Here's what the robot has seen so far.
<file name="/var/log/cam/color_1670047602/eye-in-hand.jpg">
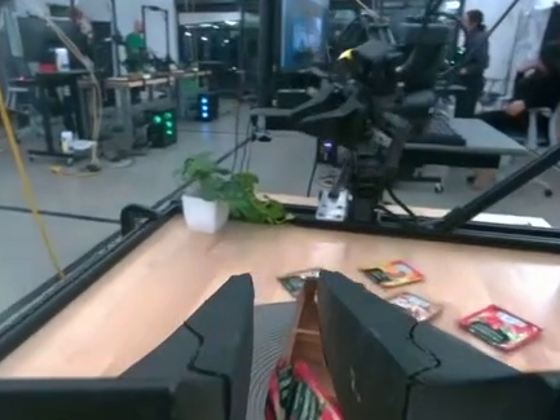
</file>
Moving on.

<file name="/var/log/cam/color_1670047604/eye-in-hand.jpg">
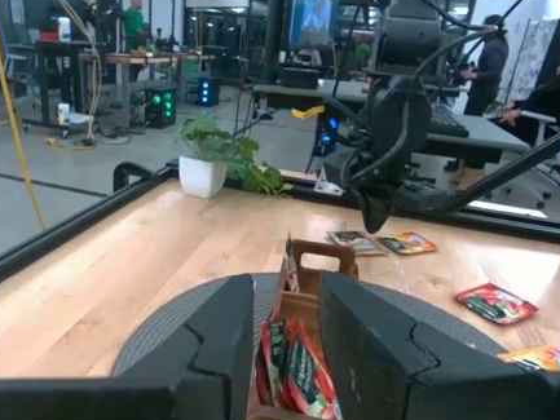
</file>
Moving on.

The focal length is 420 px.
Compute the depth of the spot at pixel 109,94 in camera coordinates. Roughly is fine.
4.32 meters
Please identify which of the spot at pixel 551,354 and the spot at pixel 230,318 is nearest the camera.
the spot at pixel 230,318
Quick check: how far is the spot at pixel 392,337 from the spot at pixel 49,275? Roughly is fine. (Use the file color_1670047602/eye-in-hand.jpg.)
2.46 meters
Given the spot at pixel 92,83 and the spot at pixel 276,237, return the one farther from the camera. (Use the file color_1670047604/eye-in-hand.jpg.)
the spot at pixel 92,83
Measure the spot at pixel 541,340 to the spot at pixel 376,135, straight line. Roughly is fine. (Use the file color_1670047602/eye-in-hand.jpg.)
0.30 meters
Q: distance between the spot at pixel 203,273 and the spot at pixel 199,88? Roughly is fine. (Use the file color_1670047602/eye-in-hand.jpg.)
4.81 meters
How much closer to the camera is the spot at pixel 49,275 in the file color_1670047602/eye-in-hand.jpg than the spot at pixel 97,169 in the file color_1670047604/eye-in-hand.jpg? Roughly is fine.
1.15 meters
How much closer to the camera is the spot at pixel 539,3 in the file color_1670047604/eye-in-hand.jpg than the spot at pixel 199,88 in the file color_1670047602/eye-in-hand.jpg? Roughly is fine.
1.18 meters
